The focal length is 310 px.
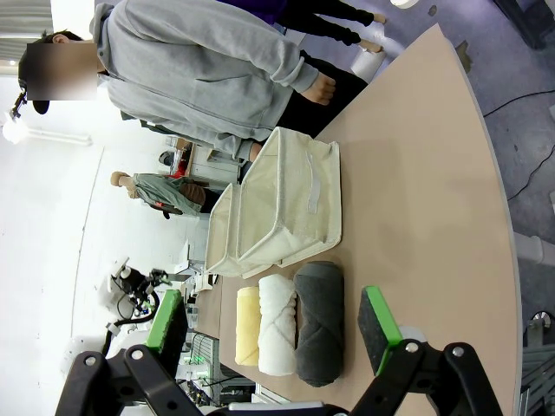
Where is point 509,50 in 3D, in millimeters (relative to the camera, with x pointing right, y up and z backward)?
(1023, 725, -990)

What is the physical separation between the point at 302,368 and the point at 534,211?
1.040 meters

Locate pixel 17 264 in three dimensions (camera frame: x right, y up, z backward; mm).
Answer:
(-4331, -842, -3905)

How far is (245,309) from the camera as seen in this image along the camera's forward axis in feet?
2.653

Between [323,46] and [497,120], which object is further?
[323,46]

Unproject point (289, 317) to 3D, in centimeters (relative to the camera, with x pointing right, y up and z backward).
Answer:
(2.2, -21.5, -63.3)

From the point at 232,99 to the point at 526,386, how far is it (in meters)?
1.360

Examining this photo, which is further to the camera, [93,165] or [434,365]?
[93,165]

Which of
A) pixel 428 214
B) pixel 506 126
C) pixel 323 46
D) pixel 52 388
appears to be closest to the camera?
pixel 428 214

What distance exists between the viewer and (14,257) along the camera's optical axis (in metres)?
3.920

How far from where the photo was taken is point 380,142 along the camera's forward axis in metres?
0.506

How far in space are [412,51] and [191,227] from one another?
5.892 m

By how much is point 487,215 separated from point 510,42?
1302 mm

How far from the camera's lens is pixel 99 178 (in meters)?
5.532

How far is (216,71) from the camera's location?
0.677 m

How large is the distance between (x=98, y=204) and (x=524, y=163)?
6.141 metres

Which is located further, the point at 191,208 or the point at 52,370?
the point at 52,370

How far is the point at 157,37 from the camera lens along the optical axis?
0.582m

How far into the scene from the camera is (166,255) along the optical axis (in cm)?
548.4

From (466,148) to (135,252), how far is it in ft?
18.630

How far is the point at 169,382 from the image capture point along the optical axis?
2.98 inches

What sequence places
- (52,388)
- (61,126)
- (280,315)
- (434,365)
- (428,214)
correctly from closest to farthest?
(434,365) → (428,214) → (280,315) → (52,388) → (61,126)

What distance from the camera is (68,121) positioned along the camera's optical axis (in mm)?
4943
